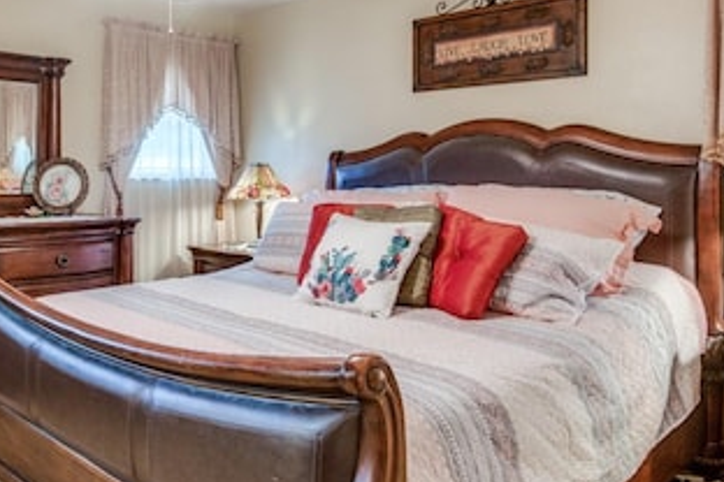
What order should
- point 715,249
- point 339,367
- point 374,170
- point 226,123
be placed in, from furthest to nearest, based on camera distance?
point 226,123 > point 374,170 > point 715,249 > point 339,367

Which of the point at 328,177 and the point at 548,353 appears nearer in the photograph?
the point at 548,353

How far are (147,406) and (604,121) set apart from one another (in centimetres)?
259

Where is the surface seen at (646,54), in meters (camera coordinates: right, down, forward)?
(1.27, -0.87, 3.20)

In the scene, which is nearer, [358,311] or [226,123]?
[358,311]

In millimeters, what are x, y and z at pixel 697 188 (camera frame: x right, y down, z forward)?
(1366, -239, 3029)

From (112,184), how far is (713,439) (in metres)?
3.39

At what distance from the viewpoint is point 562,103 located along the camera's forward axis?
343 cm

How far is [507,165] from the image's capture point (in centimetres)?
343

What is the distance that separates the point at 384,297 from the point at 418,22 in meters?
2.06

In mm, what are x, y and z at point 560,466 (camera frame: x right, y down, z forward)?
(470, 548, 1811)

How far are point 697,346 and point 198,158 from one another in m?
3.15

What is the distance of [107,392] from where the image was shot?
1.72 meters

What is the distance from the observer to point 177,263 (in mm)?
4541

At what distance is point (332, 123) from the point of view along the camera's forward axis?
14.1 feet

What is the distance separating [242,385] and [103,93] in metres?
3.25

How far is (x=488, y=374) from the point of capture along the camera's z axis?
1.77m

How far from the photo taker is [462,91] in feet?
12.2

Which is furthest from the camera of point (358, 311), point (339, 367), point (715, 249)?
point (715, 249)

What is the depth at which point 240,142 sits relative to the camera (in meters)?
4.78

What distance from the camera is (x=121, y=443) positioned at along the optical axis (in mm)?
1684

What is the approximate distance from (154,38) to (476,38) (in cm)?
210

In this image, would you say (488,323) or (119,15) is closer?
(488,323)
